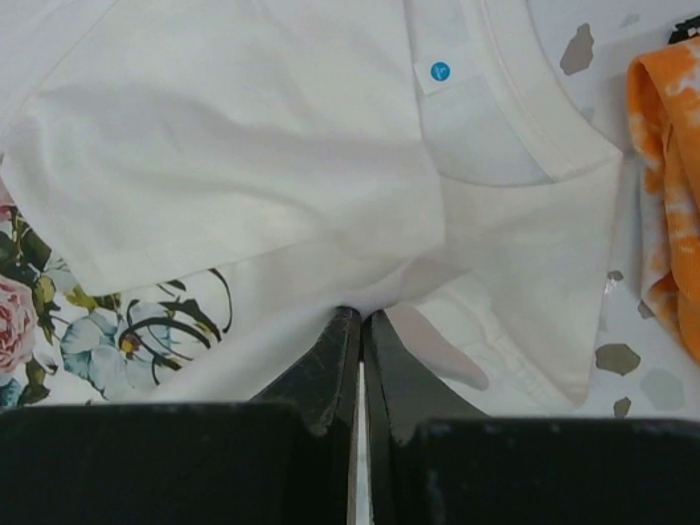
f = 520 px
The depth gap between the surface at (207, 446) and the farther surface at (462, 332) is 8.2 inches.
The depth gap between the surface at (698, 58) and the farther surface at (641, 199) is 1.7 inches.
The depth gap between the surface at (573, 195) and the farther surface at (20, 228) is 1.6 inches.
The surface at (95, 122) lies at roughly 10.4 inches from the camera.
